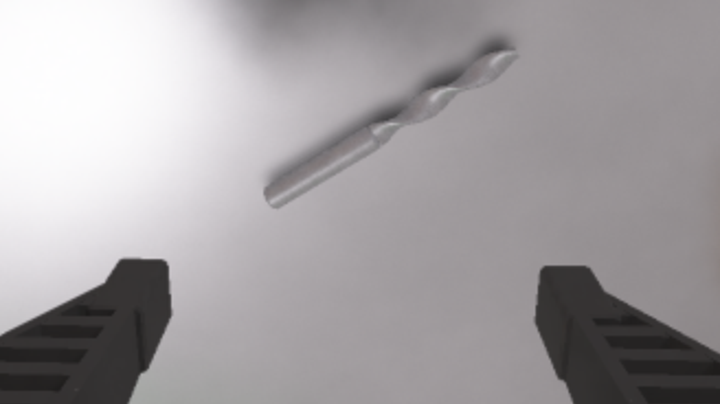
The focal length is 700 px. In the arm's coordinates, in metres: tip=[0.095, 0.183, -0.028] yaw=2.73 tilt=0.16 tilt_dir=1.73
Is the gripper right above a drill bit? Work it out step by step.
Drill bit: at (385, 130)
Going straight down, the gripper lands at: (333, 130)
Error right in the image ≈ 0.013 m
Error up in the image ≈ 0.002 m
Image right, in the arm's axes = (cos(yaw), sin(yaw)) = (cos(2.73), sin(2.73)) = (-0.916, 0.400)
Image up, in the arm's axes = (-sin(yaw), cos(yaw)) = (-0.400, -0.916)
Move = error right × image right + error up × image up = 0.013 × (-0.916, 0.400) + 0.002 × (-0.400, -0.916) = (-0.013, 0.003) m
Goal = tip + move = (0.095, 0.183) + (-0.013, 0.003) = (0.082, 0.186) m
Distance to move = √((-0.013)² + 0.003²) = 0.013 m
Lined up (within 0.02 m)? 0.013 < 0.02, so yes
